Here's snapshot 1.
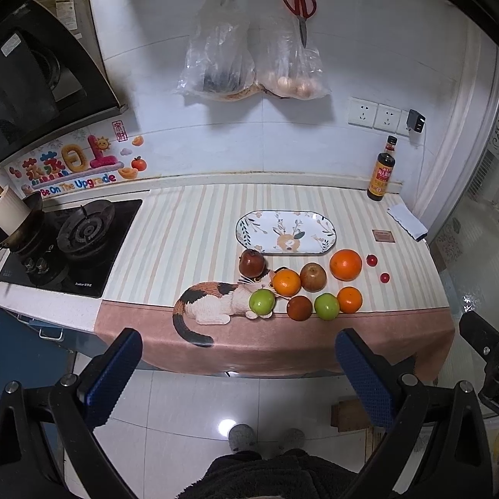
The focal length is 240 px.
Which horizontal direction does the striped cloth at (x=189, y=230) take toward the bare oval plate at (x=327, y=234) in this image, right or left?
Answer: Right
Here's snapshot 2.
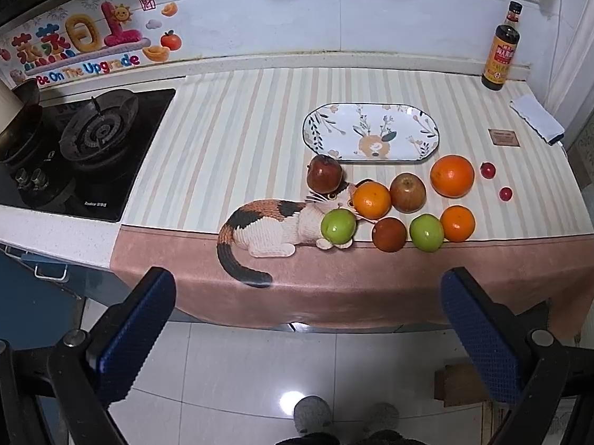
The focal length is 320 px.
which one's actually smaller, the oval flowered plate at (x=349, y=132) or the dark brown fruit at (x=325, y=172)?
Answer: The dark brown fruit
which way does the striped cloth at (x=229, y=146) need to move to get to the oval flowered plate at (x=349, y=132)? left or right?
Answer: Right
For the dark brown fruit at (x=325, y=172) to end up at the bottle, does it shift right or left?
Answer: Right
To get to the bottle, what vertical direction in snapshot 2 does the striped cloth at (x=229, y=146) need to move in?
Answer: Up
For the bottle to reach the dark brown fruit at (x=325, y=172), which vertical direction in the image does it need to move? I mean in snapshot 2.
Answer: Down
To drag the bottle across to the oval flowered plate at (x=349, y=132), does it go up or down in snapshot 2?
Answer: Down
